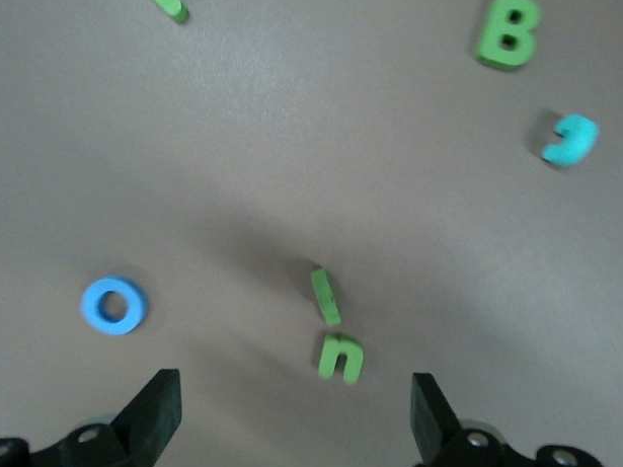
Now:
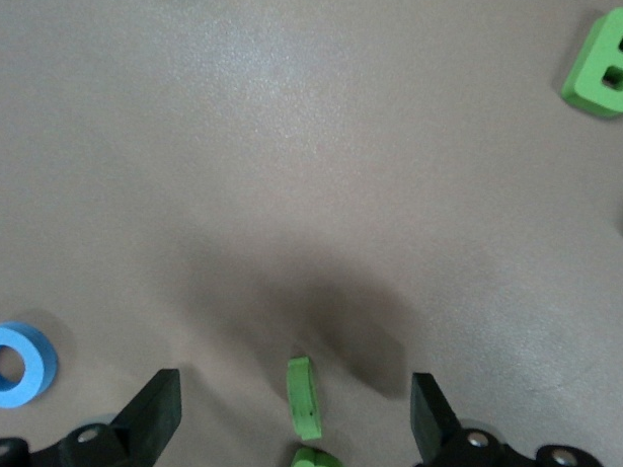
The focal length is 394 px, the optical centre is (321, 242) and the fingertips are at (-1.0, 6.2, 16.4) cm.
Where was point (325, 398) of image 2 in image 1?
[340, 296]
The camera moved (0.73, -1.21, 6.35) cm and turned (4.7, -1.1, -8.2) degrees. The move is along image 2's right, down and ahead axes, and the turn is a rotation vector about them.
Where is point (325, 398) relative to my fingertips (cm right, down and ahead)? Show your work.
Match in image 1: (340, 296)
Lens distortion: small
With the camera's turn undone = (340, 296) rotated by (-4.7, 1.1, 8.2) degrees = (338, 332)
Shift in y = 332 − 398 = -66 px
Pixels from centre = 332 − 242 = 90 px
Depth = (focal length × move down − pixels from centre × move ahead) ÷ shift = (394 × (-1.21) − 90 × 6.35) ÷ (-66) = (-476.74 − 571.5) ÷ (-66) = -1048.24 ÷ (-66) = 15.9 cm
Right of the camera = (x − centre x) × depth ÷ focal length = (325 − 321) × 15.9 ÷ 394 = 0.2 cm
Down from the camera = (y − centre y) × depth ÷ focal length = (398 − 242) × 15.9 ÷ 394 = 6.3 cm
From the fingertips = (right, down, depth) − fingertips = (0.2, 6.3, 15.9) − (-1.0, 6.2, 16.4) = (1.2, 0.1, -0.5) cm
Between the fingers? yes
